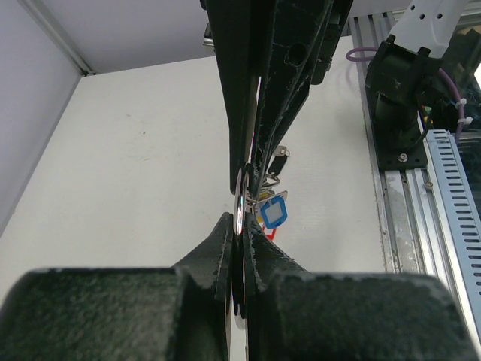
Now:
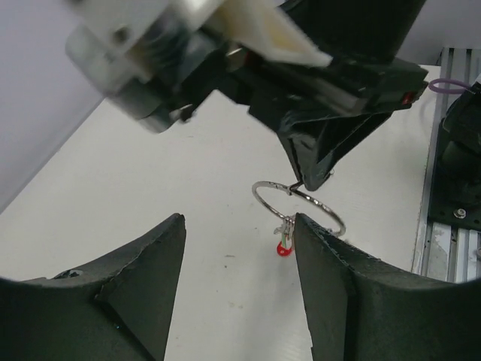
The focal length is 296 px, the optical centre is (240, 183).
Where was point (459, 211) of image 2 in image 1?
[401, 156]
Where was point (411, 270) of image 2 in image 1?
[378, 217]
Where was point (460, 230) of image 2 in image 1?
[407, 172]
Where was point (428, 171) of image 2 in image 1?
[367, 129]
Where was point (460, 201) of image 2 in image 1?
[399, 147]
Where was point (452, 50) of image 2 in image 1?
[356, 18]
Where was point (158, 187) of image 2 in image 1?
[132, 216]
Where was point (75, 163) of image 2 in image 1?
[37, 218]
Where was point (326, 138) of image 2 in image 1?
moved
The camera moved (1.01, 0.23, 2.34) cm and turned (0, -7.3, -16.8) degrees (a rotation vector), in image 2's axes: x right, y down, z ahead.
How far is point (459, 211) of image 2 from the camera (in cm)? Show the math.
In image 1: (401, 156)
Lens distortion: small
With the camera's turn undone = (401, 156) rotated by (0, 7.3, 16.8) degrees = (454, 211)
Parallax in x = 454 - 459 = -5 px, too small to triangulate
Depth by eye ≈ 39.5 cm
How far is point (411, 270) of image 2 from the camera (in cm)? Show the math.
In image 1: (378, 217)
Lens distortion: small
With the camera's turn undone = (378, 217) rotated by (0, 7.3, 16.8) degrees = (409, 266)
Parallax in y = 266 - 270 = -4 px, too small to triangulate
Depth by eye ≈ 37.5 cm
